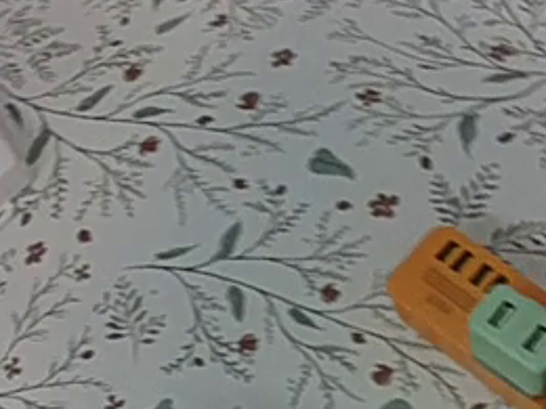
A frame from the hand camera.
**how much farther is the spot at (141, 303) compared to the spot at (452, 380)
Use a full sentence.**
Subtracting the depth of the spot at (452, 380) from that of the spot at (141, 303) gives 7.9cm.

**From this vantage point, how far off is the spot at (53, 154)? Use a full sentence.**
From the lens, the spot at (53, 154) is about 51.1cm away.

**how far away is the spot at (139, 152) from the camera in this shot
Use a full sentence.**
From where the picture was taken, the spot at (139, 152) is about 48.5cm away.

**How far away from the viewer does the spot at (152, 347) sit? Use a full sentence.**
Seen from the camera, the spot at (152, 347) lies at a depth of 40.8cm.

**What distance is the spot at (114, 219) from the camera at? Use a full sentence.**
The distance from the camera to the spot at (114, 219) is 46.2cm.

